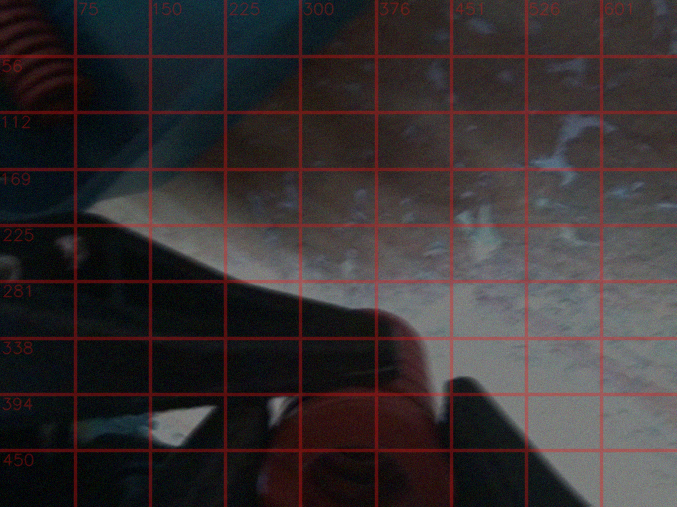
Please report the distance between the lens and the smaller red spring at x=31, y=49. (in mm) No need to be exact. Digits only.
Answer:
224
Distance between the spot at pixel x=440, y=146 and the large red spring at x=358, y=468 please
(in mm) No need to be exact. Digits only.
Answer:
132
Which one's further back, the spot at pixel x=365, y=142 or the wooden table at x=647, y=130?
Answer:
spot at pixel x=365, y=142
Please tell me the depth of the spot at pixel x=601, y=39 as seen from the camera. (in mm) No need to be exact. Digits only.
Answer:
180
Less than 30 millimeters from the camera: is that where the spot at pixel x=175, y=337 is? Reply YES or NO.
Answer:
NO.
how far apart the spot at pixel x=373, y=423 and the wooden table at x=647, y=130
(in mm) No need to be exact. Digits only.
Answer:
149
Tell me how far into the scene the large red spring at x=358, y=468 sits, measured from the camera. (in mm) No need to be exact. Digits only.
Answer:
101
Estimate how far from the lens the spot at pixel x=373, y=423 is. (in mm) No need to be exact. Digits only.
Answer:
88
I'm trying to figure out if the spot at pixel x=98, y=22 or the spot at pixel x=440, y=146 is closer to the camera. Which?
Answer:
spot at pixel x=440, y=146
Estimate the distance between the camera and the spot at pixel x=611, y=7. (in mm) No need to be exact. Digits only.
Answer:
177
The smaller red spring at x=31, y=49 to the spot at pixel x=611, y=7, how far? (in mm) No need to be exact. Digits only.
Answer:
221
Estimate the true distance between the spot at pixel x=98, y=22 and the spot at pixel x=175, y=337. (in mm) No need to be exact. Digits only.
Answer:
210
